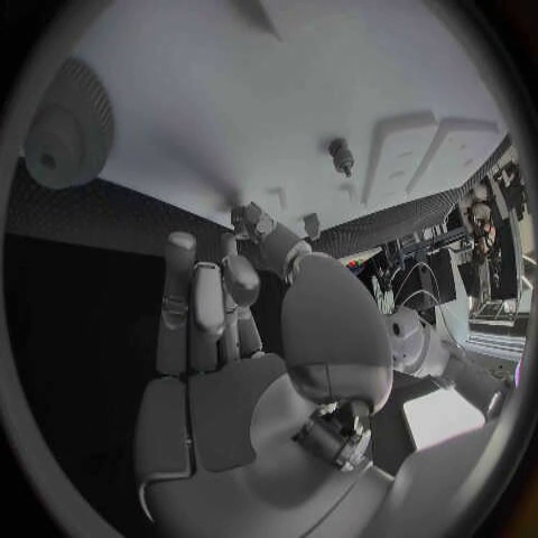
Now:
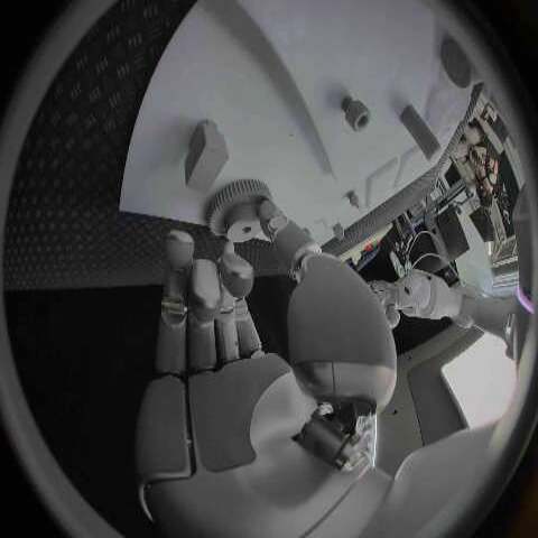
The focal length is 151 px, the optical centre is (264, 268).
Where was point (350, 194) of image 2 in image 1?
[336, 151]
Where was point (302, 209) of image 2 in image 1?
[216, 144]
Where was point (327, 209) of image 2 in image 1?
[287, 170]
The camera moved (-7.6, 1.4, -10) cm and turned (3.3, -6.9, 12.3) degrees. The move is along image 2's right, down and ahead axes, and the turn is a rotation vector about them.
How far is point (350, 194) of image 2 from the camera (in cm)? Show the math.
In image 1: (336, 151)
Lens distortion: too large to triangulate
Depth by eye: about 18.5 cm
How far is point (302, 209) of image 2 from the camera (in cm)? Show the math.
In image 1: (216, 144)
Lens distortion: too large to triangulate
Depth by eye: about 17.9 cm
